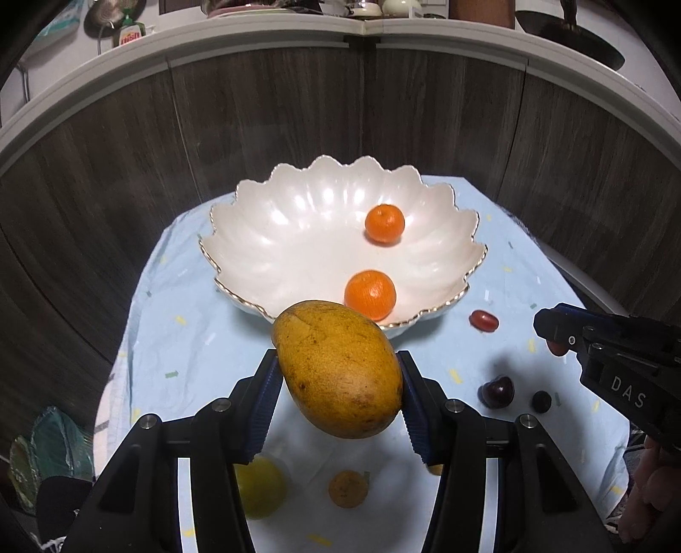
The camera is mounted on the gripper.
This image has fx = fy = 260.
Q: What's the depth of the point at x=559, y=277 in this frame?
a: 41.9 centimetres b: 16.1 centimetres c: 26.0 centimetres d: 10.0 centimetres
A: c
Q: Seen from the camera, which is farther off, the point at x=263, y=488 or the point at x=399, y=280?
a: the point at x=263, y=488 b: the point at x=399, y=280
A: b
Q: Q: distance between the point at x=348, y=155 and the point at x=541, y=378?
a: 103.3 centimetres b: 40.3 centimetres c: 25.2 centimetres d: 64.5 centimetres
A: d
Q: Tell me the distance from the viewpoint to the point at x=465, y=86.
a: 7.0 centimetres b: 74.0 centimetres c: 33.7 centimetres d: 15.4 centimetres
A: c
